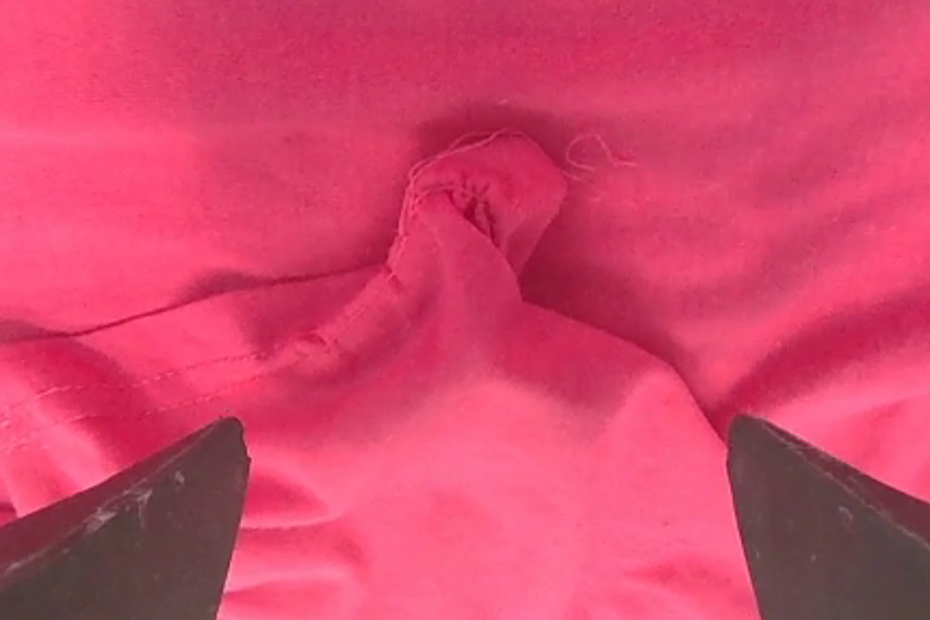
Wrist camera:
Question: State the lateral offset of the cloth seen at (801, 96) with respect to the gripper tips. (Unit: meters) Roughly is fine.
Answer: 0.05 meters to the right.

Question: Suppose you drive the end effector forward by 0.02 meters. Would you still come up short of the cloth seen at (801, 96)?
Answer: Yes.

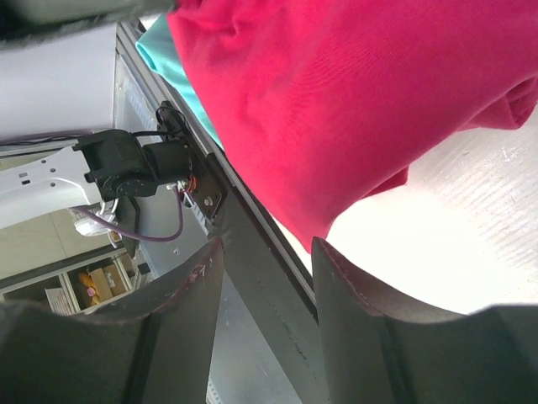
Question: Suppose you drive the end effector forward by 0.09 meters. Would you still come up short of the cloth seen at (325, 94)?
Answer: No.

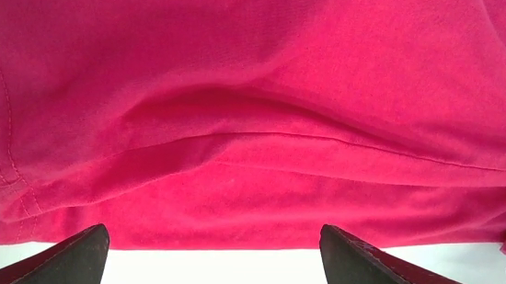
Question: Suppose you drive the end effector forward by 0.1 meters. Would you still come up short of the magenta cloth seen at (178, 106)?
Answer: No.

